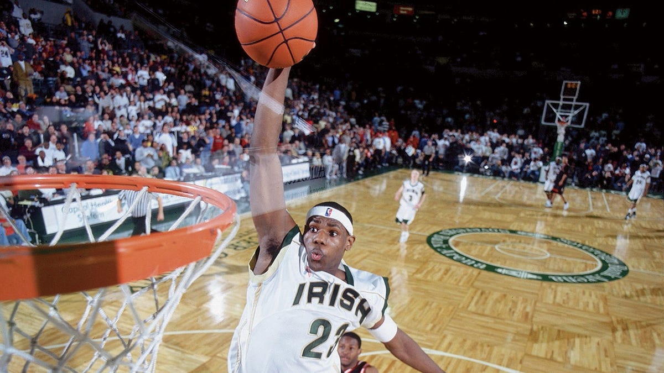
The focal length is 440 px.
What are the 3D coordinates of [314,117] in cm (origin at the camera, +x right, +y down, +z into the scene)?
(-54, -213, 1355)

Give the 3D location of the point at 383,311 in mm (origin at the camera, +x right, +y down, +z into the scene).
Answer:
(232, 562, 1975)

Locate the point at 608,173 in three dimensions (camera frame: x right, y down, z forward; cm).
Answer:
(951, -46, 1516)

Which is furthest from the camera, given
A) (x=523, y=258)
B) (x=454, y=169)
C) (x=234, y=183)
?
(x=454, y=169)

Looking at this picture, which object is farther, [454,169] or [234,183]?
[454,169]

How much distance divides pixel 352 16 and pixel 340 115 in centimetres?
573

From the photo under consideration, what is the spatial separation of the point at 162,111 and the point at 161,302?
521 cm

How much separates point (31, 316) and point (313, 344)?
1127mm

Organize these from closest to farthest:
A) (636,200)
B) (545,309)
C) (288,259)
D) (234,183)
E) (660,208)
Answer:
(288,259)
(545,309)
(234,183)
(636,200)
(660,208)

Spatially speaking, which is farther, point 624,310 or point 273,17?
point 624,310

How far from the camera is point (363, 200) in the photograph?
10406 mm

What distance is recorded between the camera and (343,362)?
2857 millimetres

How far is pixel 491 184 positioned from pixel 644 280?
8243mm

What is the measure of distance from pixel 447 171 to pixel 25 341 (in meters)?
15.9

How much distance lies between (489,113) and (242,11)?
69.2ft

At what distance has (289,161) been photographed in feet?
33.7

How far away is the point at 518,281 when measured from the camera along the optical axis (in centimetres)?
584

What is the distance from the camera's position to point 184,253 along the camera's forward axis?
142cm

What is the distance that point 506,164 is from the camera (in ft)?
53.4

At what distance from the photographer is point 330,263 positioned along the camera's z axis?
186 cm

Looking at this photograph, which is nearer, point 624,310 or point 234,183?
point 624,310

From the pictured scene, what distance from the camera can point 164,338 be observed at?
3.93m

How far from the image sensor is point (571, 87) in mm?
16500
